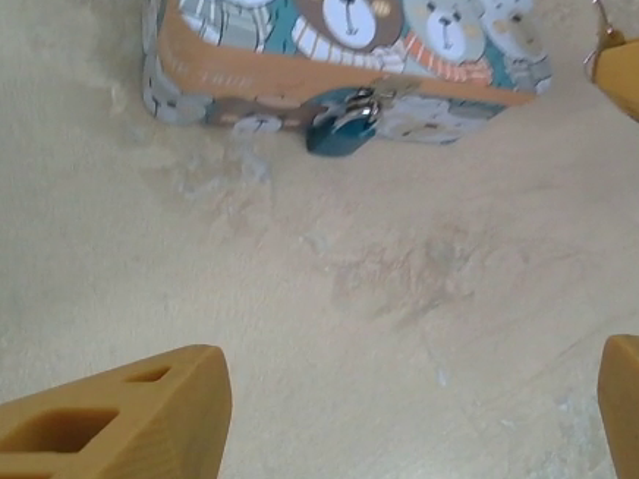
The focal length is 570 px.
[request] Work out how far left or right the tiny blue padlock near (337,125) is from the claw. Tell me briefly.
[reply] 0.032m to the left, more or less.
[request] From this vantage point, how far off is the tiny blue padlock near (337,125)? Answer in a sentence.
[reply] That's 0.255m.
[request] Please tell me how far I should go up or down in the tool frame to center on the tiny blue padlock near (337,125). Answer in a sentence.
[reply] Go 0.028m down.
